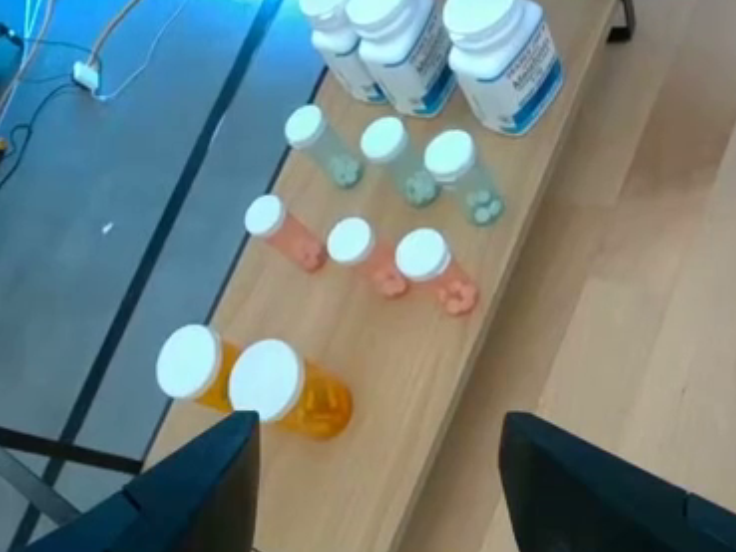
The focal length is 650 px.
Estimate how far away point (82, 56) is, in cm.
264.0
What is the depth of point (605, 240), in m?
0.387
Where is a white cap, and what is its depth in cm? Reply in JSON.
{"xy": [264, 389], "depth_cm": 33.9}
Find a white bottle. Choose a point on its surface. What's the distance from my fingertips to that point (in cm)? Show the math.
Where the fingertips would meet: pixel (381, 452), depth: about 11.0 cm
White bottle: pixel (503, 60), depth: about 34.1 cm
Forward = object depth - fingertip depth = 34.1 - 11.0 = 23.1 cm
Right of the fingertips: about 8.7 cm
Down from the fingertips: about -16.7 cm
Total distance = sqrt(forward^2 + right^2 + down^2) = sqrt(23.1^2 + 8.7^2 + (-16.7)^2) = 29.8 cm
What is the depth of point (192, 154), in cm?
206.4
